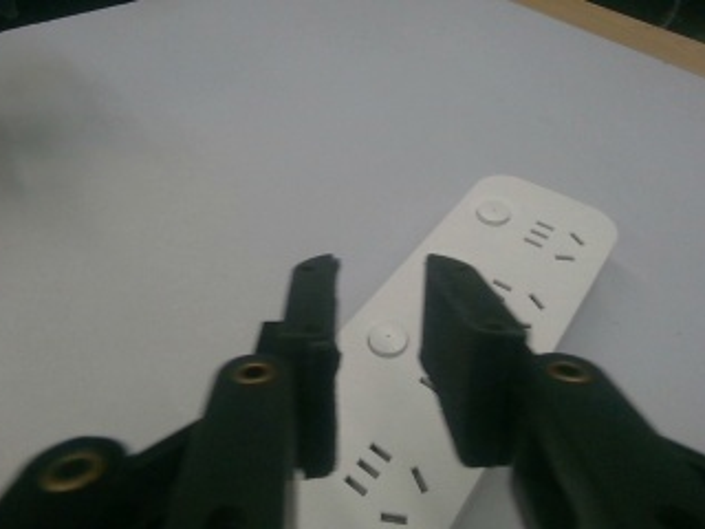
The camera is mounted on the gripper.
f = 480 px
Prompt: From where this photo was taken, how far away is the round switch button at column 386, row 336?
Response: 0.179 m

Prompt: Depth estimate for the point at column 100, row 188, please.
Response: 0.289 m

Prompt: What depth would a depth sensor at the camera report for the point at column 463, row 247?
Response: 0.209 m

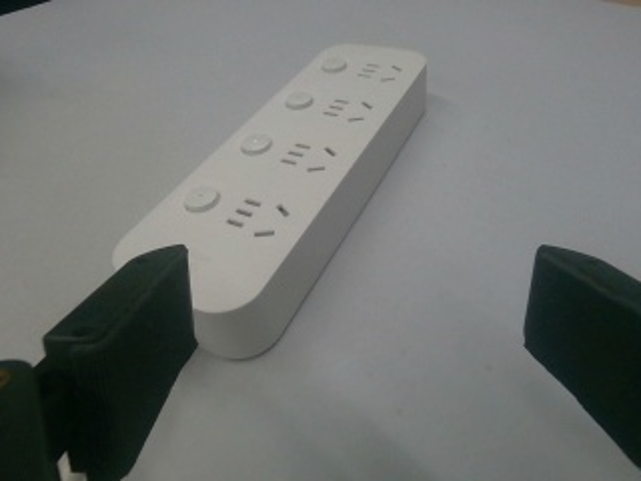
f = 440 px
Prompt: From where this photo was taken, how far away is the strip at column 287, row 181?
Response: 0.185 m

Prompt: Depth estimate for the point at column 445, row 235, please.
Response: 0.201 m

Prompt: What depth would a depth sensor at the camera report for the point at column 17, row 215?
Response: 0.238 m

